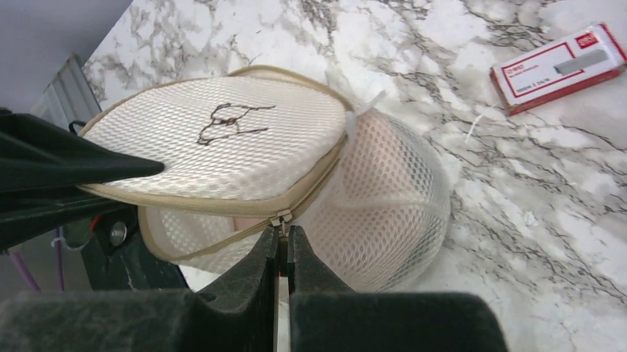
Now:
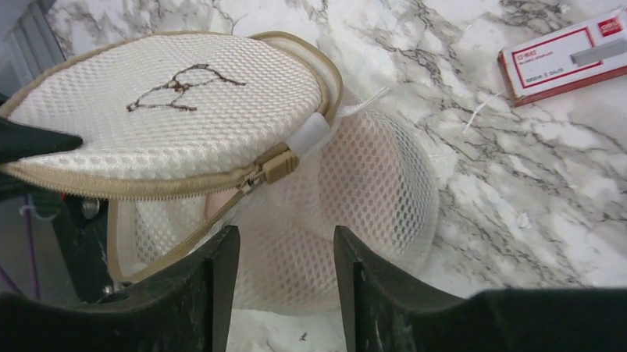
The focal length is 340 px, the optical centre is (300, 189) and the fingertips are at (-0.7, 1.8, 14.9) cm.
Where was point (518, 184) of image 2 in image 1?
[521, 185]
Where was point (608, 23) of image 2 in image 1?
[584, 37]
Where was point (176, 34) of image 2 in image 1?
[203, 76]
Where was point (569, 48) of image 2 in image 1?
[552, 60]
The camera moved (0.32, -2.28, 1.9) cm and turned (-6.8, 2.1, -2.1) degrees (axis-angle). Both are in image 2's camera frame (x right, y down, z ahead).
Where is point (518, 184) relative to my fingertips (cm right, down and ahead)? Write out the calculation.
In image 1: (521, 185)
Lens distortion: small
Without the rotation = (521, 185) rotated by (6.8, -2.1, 2.1) degrees = (506, 153)
Disparity in y = 153 - 184 = -31 px
Pixels from centre = 153 - 189 = -36 px
Depth = (focal length * move down - pixels from centre * move ahead) / disparity = (340 * (-2.28) - (-36) * 1.9) / (-31) = (-775.2 - (-68.4)) / (-31) = -706.8 / (-31) = 22.8 cm
Right of the camera ~ 14.8 cm
Down from the camera ~ -0.3 cm
From the fingertips = (right, down, depth) - fingertips = (14.8, -0.3, 22.8) - (-0.7, 1.8, 14.9) = (15.5, -2.1, 7.9) cm
Between the fingers? no
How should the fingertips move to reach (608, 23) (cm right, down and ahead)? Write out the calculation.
In image 1: (584, 37)
Lens distortion: small
Without the rotation = (584, 37) rotated by (6.8, -2.1, 2.1) degrees = (586, 2)
Disparity in x = 586 - 608 = -22 px
Pixels from centre = 586 - 300 = 286 px
Depth = (focal length * move right - pixels from centre * move ahead) / disparity = (340 * 0.32 - 286 * 1.9) / (-22) = (108.8 - 543.4) / (-22) = -434.6 / (-22) = 19.8 cm
Right of the camera ~ 18.2 cm
Down from the camera ~ -9.8 cm
From the fingertips = (right, down, depth) - fingertips = (18.2, -9.8, 19.8) - (-0.7, 1.8, 14.9) = (18.9, -11.6, 4.9) cm
Between the fingers? no
